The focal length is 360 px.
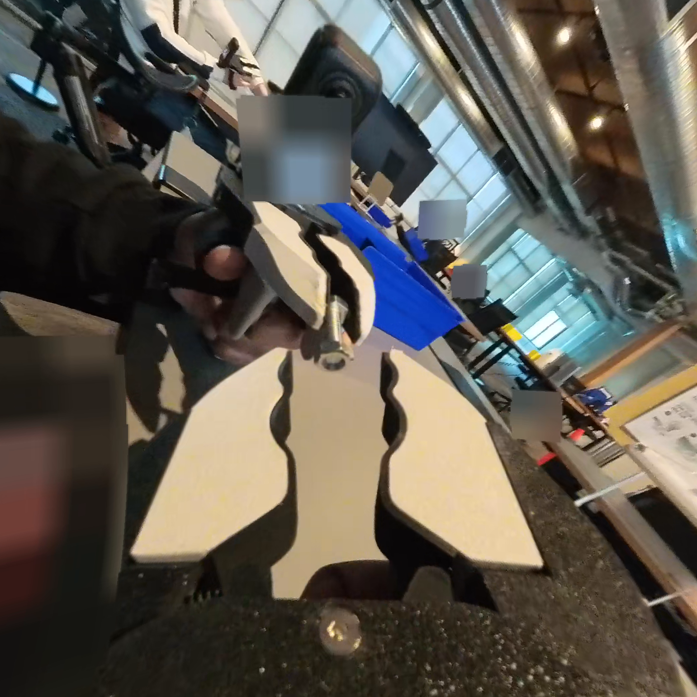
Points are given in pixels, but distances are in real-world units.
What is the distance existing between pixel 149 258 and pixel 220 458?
0.734ft

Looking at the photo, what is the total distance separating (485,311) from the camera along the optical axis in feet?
10.770

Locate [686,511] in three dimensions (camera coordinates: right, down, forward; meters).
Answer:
(0.461, 0.226, 0.501)

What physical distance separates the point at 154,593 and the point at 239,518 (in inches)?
0.65

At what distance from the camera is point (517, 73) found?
466.8 centimetres

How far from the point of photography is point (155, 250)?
251 millimetres

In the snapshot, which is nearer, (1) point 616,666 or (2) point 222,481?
(1) point 616,666

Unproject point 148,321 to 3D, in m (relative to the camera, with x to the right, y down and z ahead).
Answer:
(-0.139, -0.018, 0.249)

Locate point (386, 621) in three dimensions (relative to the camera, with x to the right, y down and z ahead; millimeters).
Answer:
(5, 37, 47)

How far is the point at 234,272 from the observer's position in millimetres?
176

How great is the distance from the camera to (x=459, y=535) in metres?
0.063

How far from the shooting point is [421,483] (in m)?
0.073

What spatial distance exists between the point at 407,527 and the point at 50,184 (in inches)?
11.60

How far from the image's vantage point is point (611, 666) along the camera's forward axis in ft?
0.154

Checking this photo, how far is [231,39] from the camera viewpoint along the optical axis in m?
1.749

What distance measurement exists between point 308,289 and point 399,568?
0.340ft

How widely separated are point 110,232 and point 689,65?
12.683 feet

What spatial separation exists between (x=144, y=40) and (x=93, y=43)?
1.611 metres

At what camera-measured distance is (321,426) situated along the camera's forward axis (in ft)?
0.994
